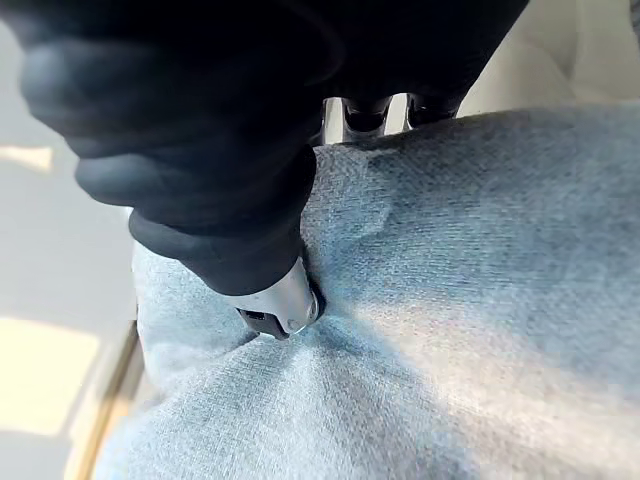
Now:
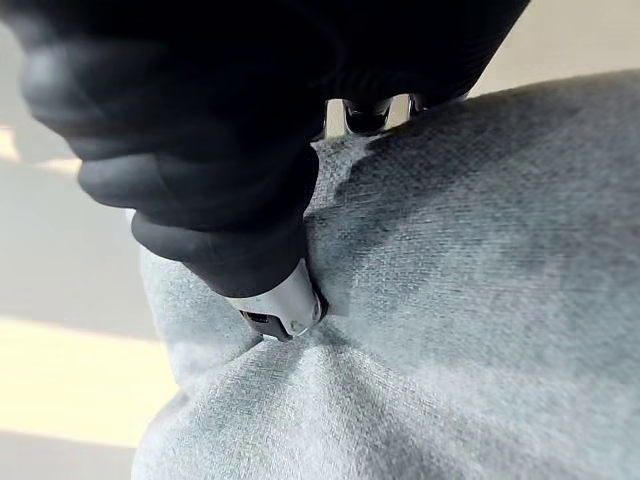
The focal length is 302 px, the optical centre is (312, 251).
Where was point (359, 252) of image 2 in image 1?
moved
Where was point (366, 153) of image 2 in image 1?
moved
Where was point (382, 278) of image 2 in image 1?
moved
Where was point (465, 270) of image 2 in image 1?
moved
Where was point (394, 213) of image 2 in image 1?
moved
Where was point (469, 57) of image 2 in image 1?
on the gripper
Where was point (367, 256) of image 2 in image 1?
moved
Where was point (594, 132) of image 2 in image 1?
moved
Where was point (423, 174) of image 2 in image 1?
moved
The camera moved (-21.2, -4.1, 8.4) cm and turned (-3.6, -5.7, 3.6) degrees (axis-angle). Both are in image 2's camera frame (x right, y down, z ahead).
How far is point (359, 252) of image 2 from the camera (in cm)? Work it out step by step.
Same point in image 1: it moved, so can't triangulate
Depth ≈ 8.4 cm
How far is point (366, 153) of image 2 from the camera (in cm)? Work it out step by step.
Same point in image 1: it moved, so can't triangulate
Depth ≈ 8.4 cm
